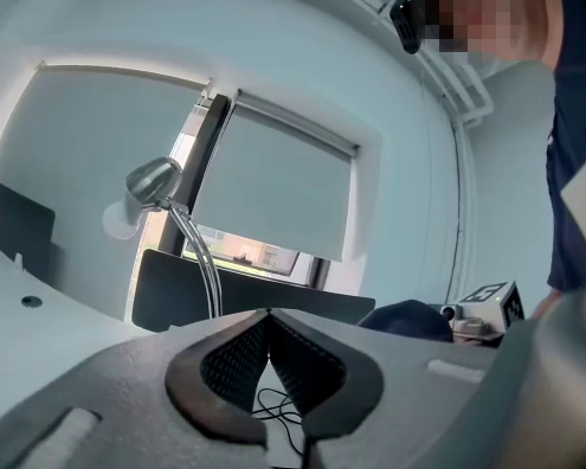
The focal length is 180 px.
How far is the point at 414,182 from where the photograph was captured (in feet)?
3.01

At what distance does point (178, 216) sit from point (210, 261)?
0.06m

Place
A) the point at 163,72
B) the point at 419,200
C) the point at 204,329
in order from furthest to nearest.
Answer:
the point at 419,200 > the point at 163,72 > the point at 204,329

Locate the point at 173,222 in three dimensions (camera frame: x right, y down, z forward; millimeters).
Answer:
(-502, -48, 654)

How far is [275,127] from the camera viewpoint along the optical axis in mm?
781

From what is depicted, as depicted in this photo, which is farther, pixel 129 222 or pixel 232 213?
pixel 232 213

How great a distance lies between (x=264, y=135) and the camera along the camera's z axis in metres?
0.76

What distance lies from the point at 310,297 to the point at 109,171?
893 millimetres

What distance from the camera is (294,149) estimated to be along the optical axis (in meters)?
0.82

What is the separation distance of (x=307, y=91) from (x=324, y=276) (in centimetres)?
90.3

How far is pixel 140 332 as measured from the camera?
0.38 meters

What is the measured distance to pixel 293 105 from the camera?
2.449ft

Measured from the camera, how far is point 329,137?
876 millimetres

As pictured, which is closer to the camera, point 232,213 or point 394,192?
point 232,213

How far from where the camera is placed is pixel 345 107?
2.380 feet

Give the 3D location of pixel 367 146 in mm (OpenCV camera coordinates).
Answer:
(418, -477, 890)

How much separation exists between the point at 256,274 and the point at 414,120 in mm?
1487

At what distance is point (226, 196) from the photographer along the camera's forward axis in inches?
27.85

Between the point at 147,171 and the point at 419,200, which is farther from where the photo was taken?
the point at 419,200

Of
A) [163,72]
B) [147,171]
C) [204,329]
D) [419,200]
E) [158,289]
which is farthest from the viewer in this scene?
[419,200]

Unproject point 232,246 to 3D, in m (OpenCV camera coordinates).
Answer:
(-0.367, 0.079, 1.049)

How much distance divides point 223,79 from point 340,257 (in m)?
1.04

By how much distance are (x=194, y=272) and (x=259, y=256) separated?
2.270 feet
